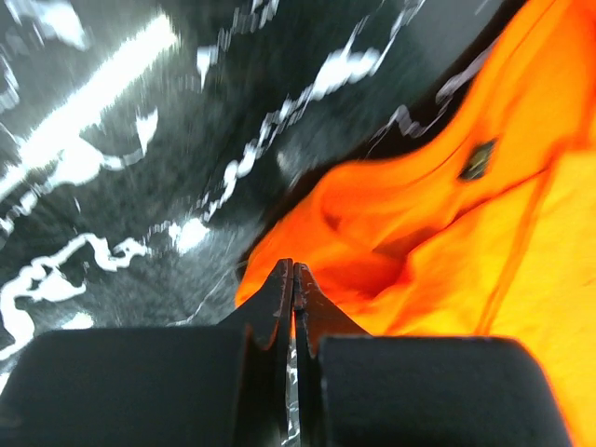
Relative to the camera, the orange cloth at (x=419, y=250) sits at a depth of 186 millimetres.
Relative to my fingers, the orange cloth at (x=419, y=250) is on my right.
